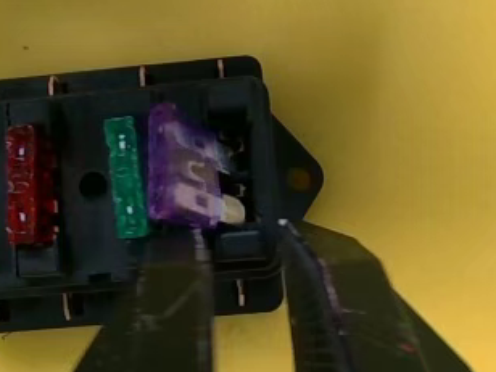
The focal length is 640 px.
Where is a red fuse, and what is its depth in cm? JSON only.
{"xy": [33, 208], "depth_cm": 11.0}
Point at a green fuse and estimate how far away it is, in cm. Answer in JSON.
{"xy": [121, 137], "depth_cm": 11.0}
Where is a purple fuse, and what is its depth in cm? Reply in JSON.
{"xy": [186, 153], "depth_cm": 10.7}
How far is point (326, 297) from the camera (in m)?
0.07
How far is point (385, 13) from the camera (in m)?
0.13
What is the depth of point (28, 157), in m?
0.11
